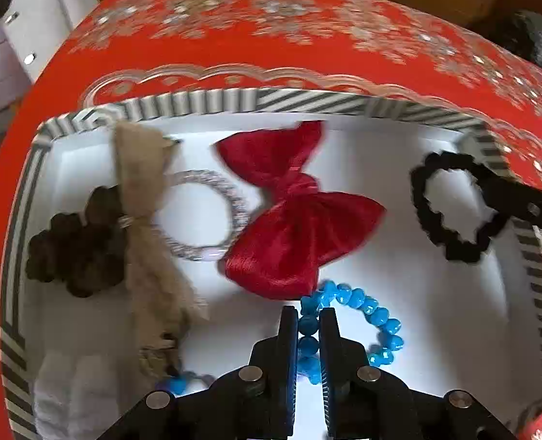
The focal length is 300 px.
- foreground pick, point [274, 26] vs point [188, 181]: Point [188, 181].
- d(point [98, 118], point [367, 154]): 18 centimeters.
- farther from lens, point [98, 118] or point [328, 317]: Point [98, 118].
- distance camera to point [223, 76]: 22 centimeters.
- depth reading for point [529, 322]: 14 centimeters.
